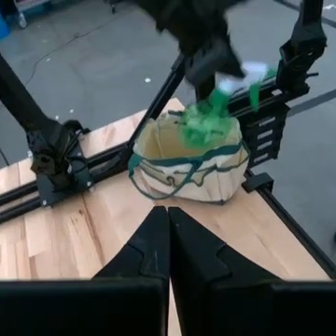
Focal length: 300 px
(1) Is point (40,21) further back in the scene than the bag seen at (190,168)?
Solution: yes
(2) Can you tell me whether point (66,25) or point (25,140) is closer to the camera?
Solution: point (25,140)
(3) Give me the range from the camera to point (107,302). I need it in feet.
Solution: 0.1
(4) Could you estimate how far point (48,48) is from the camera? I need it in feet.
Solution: 10.8
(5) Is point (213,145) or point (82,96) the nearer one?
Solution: point (213,145)
